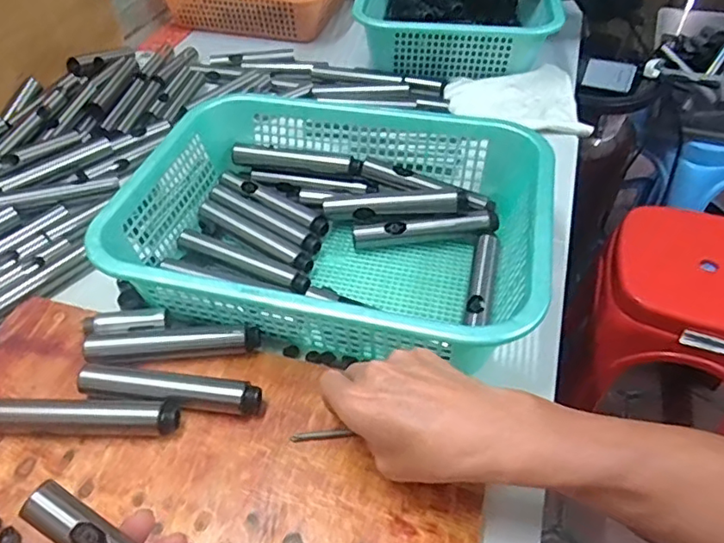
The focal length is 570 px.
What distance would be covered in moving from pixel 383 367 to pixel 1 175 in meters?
0.525

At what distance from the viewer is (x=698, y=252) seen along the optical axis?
0.942m

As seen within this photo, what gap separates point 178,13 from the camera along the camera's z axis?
101.2cm

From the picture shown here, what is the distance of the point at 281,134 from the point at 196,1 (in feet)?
1.591

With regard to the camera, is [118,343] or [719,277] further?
[719,277]

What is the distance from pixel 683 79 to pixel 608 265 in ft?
1.285

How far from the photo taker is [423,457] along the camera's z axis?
13.85 inches

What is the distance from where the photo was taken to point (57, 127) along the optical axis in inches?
28.13

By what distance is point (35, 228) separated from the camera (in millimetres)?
602

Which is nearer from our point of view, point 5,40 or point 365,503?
point 365,503

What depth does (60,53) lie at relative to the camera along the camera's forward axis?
2.652ft

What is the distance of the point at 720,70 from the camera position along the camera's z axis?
1.073 m

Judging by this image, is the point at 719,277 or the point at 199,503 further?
the point at 719,277

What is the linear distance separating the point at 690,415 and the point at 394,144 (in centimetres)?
99.7

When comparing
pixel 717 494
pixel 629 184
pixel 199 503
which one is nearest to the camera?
pixel 717 494

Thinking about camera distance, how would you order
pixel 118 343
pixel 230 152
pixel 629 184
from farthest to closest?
pixel 629 184, pixel 230 152, pixel 118 343

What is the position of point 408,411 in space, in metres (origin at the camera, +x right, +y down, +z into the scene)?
(0.029, 0.087, 0.357)

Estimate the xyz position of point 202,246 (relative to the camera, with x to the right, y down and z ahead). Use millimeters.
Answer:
(-167, -27, 585)

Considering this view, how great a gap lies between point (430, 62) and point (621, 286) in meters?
0.447

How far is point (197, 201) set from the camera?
62.6 cm

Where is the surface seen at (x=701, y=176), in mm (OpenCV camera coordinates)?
(679, -192, 1204)

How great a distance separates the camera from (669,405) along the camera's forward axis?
1.261 metres

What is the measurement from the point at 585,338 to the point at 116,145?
913mm
